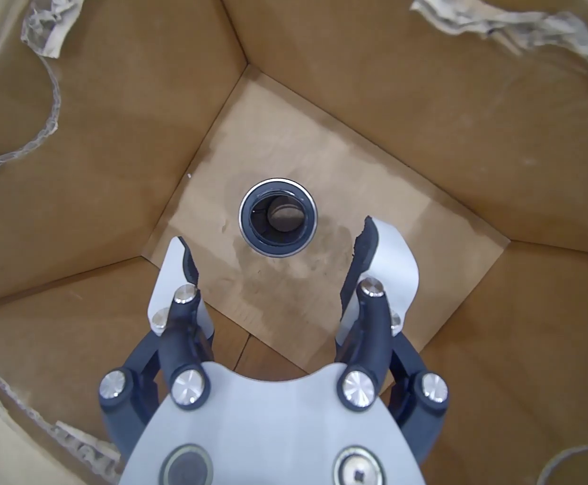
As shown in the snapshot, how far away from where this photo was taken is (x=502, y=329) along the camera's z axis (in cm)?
16.3

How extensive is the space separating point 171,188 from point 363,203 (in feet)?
0.586

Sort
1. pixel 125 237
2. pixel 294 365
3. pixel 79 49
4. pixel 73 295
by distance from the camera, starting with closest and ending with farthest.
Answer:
pixel 79 49
pixel 73 295
pixel 125 237
pixel 294 365

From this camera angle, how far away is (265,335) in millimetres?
228

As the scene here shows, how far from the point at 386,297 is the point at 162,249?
219 mm

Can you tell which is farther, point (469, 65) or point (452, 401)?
point (452, 401)

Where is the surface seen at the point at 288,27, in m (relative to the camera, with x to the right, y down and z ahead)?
(-0.003, -0.121, 0.116)

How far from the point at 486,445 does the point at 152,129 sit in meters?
0.291

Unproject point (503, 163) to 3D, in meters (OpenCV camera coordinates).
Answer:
(0.114, -0.043, 0.117)

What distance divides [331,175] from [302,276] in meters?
0.099

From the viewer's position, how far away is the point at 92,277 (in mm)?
166

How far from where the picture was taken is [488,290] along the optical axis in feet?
0.631

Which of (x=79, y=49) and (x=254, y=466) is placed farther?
(x=79, y=49)

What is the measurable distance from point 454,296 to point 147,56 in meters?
0.292

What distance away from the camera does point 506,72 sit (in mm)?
71

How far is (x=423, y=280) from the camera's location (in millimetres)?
211

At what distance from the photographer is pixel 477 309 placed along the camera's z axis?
19.2cm

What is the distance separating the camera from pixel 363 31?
91 millimetres

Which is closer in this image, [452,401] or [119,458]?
[119,458]

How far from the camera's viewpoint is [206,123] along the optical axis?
190mm

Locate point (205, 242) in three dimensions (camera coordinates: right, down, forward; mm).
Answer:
(-89, 0, 219)

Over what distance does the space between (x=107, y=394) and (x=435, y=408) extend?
0.098 m

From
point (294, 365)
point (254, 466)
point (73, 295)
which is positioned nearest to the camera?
point (254, 466)
